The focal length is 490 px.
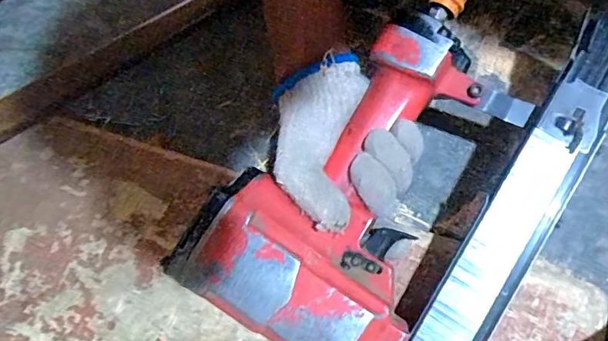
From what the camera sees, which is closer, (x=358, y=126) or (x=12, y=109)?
(x=358, y=126)

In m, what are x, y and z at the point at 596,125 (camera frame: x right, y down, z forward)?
(0.204, -0.032, 0.319)

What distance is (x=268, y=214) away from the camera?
34.8 cm

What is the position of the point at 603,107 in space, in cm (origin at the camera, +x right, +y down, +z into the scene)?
(21.0, -4.4, 32.0)

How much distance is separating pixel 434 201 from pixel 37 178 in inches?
13.87

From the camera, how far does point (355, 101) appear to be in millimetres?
358

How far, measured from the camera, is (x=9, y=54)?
1.650 ft

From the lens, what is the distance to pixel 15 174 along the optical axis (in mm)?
458

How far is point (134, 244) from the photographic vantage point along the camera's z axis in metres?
0.432

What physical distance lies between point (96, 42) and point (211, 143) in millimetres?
158

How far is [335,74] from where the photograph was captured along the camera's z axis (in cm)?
36.0

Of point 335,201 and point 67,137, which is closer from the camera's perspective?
point 335,201

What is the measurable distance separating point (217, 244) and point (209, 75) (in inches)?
7.59

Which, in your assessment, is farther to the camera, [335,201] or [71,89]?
[71,89]

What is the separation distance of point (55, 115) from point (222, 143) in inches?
5.98

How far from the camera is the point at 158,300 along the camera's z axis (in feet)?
1.383

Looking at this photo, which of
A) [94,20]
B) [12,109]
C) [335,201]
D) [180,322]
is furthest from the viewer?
[94,20]

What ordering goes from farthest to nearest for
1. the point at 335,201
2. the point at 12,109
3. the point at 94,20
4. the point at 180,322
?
the point at 94,20
the point at 12,109
the point at 180,322
the point at 335,201

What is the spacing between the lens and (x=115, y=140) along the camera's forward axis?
45.9 cm

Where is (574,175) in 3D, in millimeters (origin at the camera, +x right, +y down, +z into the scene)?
(187, 3, 321)

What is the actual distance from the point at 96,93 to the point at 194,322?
22.8 centimetres

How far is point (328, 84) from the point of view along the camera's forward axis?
0.357 m

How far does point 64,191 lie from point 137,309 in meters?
0.125
